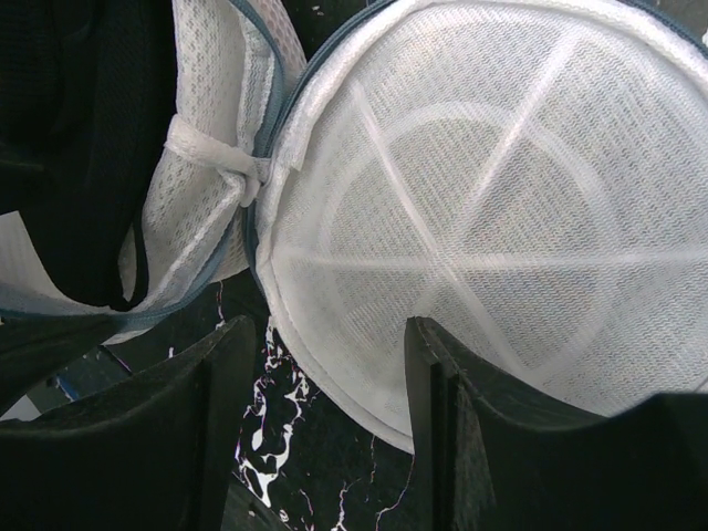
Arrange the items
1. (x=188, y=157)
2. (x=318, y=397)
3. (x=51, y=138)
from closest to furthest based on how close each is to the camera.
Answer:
(x=188, y=157) → (x=51, y=138) → (x=318, y=397)

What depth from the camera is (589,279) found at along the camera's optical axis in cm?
12.9

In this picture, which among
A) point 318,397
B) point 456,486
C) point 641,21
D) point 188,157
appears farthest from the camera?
point 318,397

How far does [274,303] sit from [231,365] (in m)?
0.073

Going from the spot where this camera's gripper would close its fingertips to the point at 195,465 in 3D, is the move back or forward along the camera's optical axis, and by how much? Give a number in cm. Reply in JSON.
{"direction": "back", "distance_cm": 6.1}

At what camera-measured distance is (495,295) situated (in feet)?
0.464

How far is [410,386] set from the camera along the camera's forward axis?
0.136 metres

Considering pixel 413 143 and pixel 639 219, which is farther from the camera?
pixel 413 143

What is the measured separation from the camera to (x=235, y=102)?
0.154 meters

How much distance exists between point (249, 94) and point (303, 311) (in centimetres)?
8.0

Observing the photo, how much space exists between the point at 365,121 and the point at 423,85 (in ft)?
0.069

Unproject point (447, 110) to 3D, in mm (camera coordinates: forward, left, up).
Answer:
(140, -27, 45)

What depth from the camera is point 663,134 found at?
0.385 ft

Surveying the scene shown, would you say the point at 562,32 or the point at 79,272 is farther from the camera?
the point at 79,272

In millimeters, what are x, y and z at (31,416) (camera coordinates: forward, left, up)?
(448, 305, -143)

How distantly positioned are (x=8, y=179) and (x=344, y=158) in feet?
0.330

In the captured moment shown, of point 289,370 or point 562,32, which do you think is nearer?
point 562,32

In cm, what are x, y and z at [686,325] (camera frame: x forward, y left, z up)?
(12.1, -8.5, -1.5)

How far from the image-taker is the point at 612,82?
0.121 m

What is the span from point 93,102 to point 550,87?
0.453 ft

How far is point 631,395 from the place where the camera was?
13.0 cm

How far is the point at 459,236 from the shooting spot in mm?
143

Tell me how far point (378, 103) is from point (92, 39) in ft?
0.300

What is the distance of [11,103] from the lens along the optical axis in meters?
0.166

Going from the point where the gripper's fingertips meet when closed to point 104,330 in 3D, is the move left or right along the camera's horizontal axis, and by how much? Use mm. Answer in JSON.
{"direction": "left", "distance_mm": 62}

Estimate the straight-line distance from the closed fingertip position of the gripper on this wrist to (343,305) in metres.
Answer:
0.024

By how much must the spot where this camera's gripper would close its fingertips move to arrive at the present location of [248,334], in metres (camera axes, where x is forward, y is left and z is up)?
(-0.013, 0.022, -0.001)
